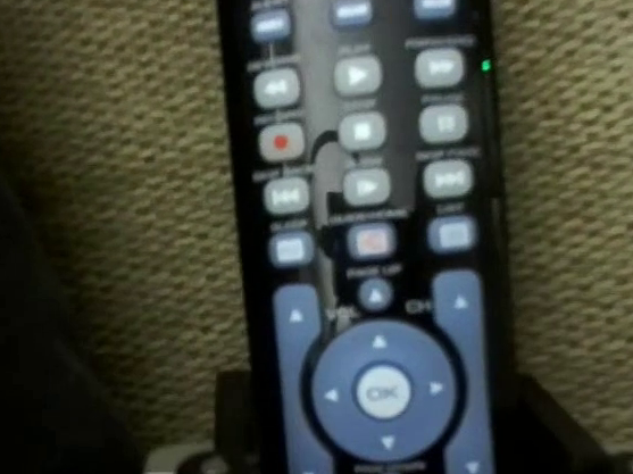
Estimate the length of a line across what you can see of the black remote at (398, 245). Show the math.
Real size ≈ 4.5 cm
Opposite edges: (242, 256), (504, 238)
Size in the image = sqrt((504 - 242)^2 + (256 - 238)^2) = 263 px
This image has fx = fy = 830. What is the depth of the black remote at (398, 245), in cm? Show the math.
Distance = focal length * real size / size in the image = 830 * 4.5 / 263 = 14.2 cm
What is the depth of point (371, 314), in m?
0.143
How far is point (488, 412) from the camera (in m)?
0.144
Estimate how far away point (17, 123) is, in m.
0.173
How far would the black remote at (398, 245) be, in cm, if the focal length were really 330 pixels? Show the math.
Distance = focal length * real size / size in the image = 330 * 4.5 / 263 = 5.6 cm
